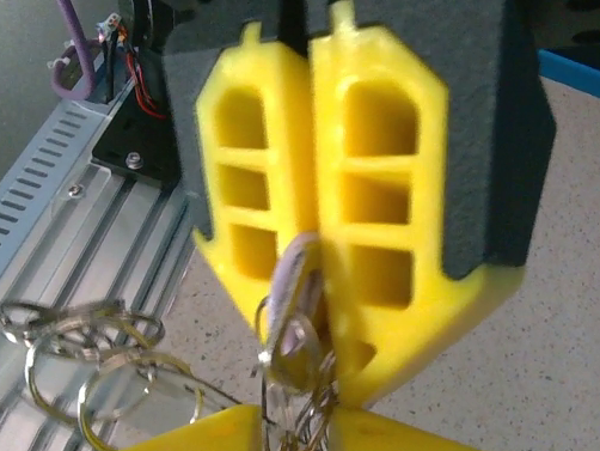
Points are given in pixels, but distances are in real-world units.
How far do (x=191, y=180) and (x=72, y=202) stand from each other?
0.303m

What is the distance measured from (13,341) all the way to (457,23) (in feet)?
1.039

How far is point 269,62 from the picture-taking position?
72mm

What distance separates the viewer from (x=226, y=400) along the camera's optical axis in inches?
11.80

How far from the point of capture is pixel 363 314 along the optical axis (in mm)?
75

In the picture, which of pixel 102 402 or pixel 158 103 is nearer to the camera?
pixel 102 402

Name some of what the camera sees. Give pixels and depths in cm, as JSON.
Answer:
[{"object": "pale lilac key", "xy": [297, 278], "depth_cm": 7.3}]

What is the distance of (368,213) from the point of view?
2.93 inches

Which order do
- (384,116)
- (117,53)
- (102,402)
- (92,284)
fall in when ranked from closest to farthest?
(384,116) → (102,402) → (92,284) → (117,53)

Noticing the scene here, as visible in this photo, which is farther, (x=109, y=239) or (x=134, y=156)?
(x=134, y=156)

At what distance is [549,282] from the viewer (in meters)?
0.419

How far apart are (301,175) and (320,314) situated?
0.024 m

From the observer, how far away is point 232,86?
7.7 centimetres

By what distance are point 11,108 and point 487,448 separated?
45.4 centimetres

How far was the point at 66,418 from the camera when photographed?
26.9 cm

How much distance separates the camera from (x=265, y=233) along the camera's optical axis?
8.8 cm

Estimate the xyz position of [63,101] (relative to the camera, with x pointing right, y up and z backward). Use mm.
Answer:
(-201, 106, -398)

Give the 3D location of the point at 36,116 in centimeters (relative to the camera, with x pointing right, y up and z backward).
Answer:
(-21.8, 9.0, -38.4)
